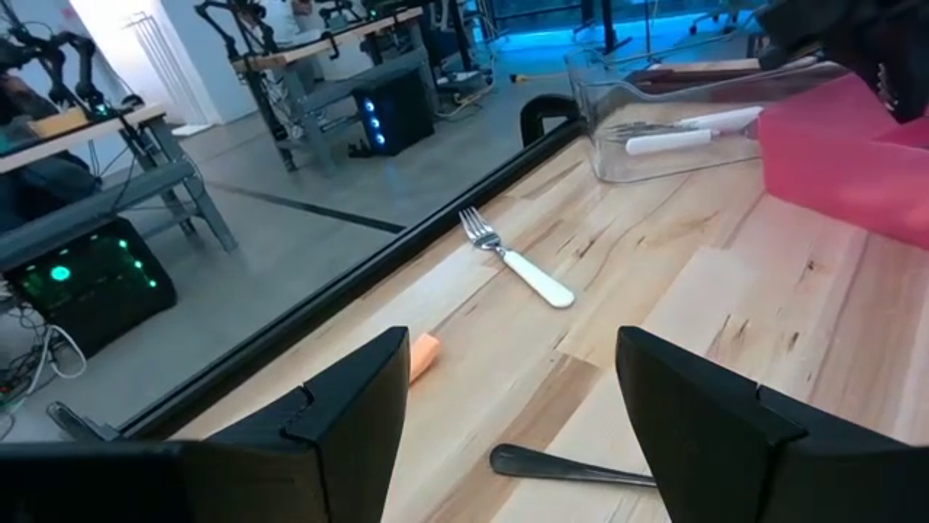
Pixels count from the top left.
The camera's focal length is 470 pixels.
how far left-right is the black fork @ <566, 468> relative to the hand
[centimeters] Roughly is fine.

right 4 centimeters

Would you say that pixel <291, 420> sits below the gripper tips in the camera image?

yes

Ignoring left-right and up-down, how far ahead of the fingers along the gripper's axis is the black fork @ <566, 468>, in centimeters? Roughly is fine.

approximately 9 centimeters

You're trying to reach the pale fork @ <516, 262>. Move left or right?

right

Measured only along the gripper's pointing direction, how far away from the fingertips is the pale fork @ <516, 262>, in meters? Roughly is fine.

approximately 0.27 meters

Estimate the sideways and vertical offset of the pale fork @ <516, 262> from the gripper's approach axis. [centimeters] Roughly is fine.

right 3 centimeters, then down 7 centimeters

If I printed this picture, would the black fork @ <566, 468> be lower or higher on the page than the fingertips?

lower

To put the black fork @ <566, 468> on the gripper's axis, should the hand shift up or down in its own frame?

down

